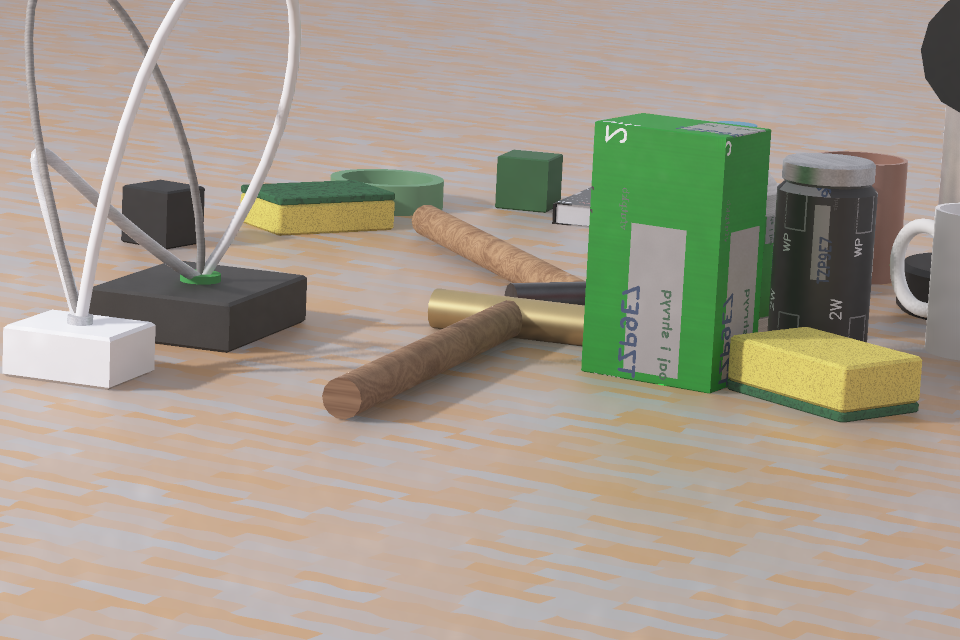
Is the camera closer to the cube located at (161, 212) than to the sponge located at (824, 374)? No
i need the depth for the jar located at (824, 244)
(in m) 2.05 meters
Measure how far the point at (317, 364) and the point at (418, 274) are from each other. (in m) 0.34 meters
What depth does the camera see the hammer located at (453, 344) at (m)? 2.00 meters
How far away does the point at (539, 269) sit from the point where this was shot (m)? 2.26 meters
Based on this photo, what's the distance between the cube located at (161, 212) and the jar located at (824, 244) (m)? 0.57 meters
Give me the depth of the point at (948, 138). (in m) 2.26 meters
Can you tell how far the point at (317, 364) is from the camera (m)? 2.01 meters
